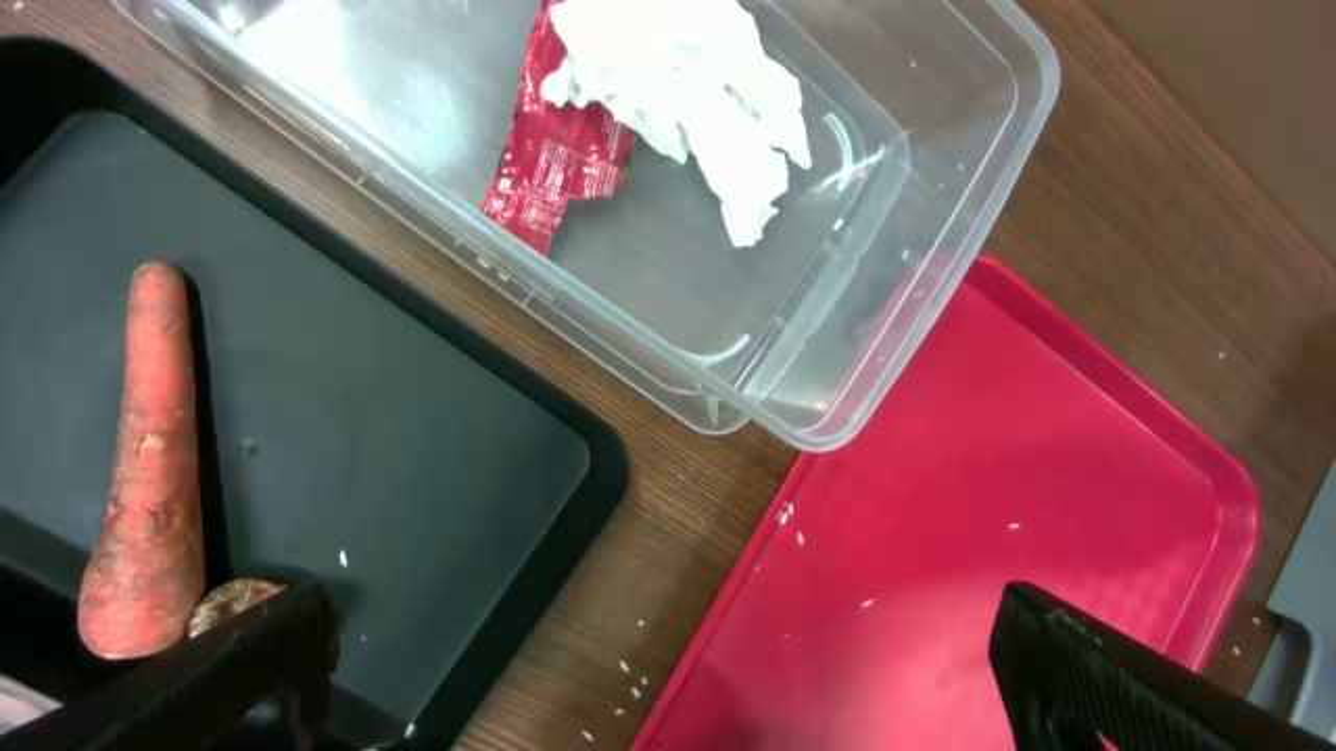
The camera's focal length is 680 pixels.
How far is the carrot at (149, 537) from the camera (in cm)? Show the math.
Physical size ~ 12.6 cm
Edges: (130, 658), (187, 314)
Size in the image = sqrt((187 - 130)**2 + (658 - 314)**2) = 349 px
Depth = focal length * physical size / size in the image = 680 * 12.6 / 349 = 24.6 cm
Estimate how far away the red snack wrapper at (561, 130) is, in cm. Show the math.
Physical size ~ 5.1 cm
Edges: (514, 117), (630, 150)
Size in the image = sqrt((630 - 514)**2 + (150 - 117)**2) = 121 px
Depth = focal length * physical size / size in the image = 680 * 5.1 / 121 = 28.7 cm
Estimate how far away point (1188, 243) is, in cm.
41.5
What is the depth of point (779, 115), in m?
0.314
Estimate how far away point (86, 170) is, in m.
0.261
